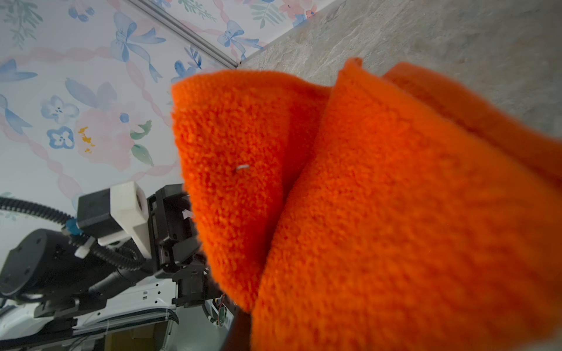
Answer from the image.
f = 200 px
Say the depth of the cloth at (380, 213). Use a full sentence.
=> The z-distance from the camera to the cloth at (380, 213) is 2.1 inches.
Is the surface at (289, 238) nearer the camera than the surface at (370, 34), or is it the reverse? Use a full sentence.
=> Of the surface at (289, 238) and the surface at (370, 34), nearest the camera position is the surface at (289, 238).
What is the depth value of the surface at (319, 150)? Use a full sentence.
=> The camera is separated from the surface at (319, 150) by 2.8 inches.
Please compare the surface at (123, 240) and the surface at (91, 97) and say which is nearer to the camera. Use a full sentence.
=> Looking at the surface at (123, 240) and the surface at (91, 97), what sits nearer the lens is the surface at (123, 240).
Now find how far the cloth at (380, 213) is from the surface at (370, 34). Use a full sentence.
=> The vector from the surface at (370, 34) to the cloth at (380, 213) has a length of 19.6 inches.
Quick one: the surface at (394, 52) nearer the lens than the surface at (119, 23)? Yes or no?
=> Yes
